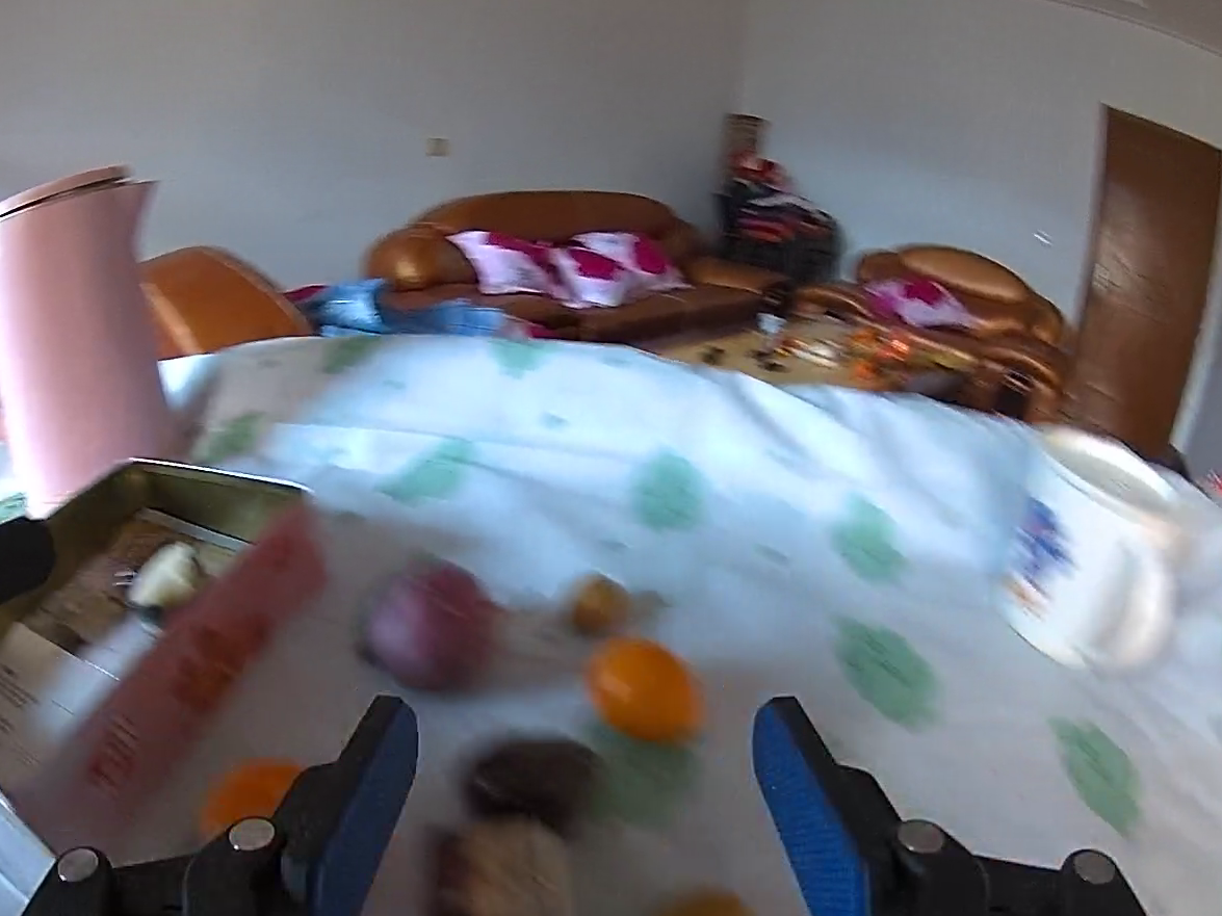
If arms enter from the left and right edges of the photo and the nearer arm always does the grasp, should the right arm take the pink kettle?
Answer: No.
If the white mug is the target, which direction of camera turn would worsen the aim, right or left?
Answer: Left.
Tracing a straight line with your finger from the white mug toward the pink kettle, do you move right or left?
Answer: Left.
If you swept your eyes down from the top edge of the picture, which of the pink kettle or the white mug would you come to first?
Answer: The pink kettle.
